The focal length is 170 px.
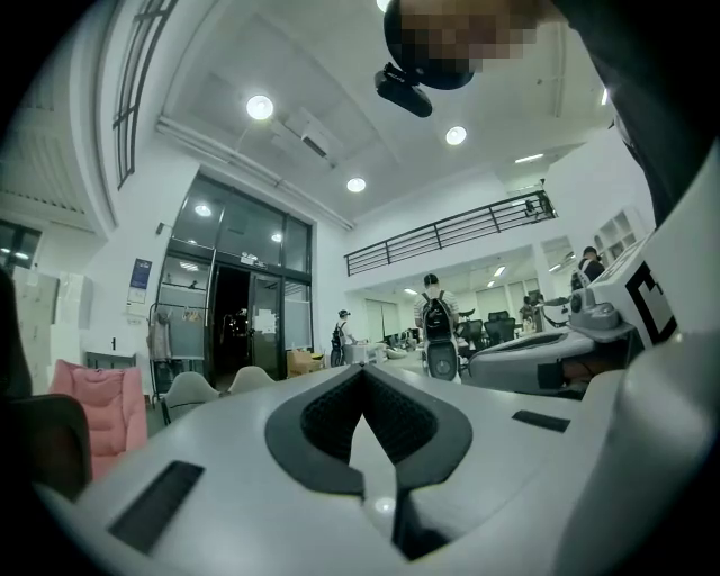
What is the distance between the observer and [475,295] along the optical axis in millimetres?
7748

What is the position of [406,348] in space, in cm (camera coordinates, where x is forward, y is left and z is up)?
(800.9, -228.0, -319.0)

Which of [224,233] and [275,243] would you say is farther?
[275,243]

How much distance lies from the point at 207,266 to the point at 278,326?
6.845ft

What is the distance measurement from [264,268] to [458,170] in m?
6.295

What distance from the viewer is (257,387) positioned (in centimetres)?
139.8

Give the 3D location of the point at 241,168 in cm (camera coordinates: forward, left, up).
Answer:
(308.0, 284.9, 277.5)

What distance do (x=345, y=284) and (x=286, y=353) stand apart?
3000 millimetres

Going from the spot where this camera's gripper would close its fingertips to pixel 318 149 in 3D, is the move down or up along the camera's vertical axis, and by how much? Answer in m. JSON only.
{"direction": "up", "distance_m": 2.973}

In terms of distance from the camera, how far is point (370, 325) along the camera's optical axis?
700.2cm

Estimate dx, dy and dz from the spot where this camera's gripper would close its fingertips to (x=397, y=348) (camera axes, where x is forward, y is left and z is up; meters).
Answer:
(7.574, -1.739, -2.988)

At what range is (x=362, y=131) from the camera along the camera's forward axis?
3.687 meters

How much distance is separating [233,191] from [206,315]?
3036 mm

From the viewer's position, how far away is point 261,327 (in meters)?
3.461

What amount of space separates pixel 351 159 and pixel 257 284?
445.9 centimetres

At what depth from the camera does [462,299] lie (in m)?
7.944

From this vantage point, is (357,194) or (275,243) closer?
(275,243)

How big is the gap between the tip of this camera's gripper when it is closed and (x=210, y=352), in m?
3.852

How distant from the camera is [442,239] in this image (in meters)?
4.301

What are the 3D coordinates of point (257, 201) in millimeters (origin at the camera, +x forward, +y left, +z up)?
(3906, 2800, 2228)

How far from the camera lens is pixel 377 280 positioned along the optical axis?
5.202 meters

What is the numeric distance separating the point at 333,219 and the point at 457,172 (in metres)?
4.440

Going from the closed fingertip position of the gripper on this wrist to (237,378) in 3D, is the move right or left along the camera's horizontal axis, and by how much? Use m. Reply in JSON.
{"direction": "left", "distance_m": 1.191}

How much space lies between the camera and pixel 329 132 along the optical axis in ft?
10.382

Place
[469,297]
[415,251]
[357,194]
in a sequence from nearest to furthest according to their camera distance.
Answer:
[415,251] → [357,194] → [469,297]

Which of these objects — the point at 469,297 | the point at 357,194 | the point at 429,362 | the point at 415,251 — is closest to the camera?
the point at 429,362

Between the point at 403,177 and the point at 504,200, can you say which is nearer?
the point at 504,200
